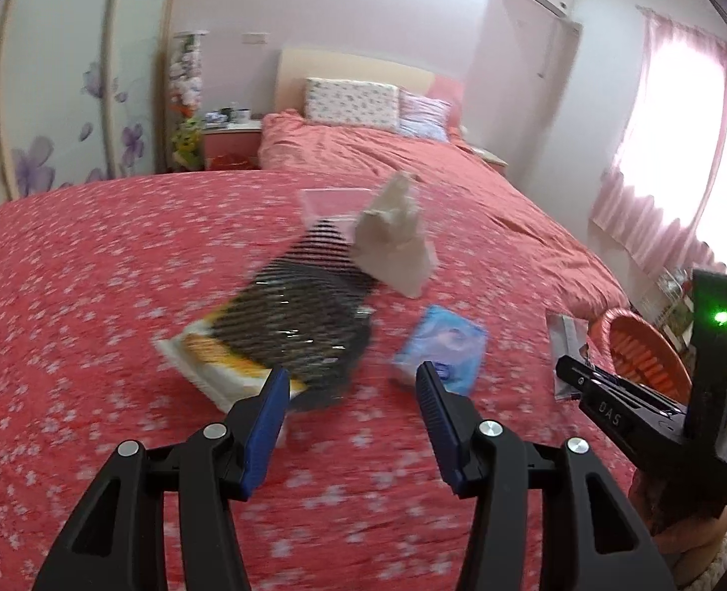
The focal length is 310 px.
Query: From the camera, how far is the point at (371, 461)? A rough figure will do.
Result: 6 inches
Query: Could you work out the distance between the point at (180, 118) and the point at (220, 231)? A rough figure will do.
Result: 83 inches
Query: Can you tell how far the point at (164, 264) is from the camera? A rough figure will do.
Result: 10 inches
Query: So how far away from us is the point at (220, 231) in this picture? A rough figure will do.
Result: 12 inches
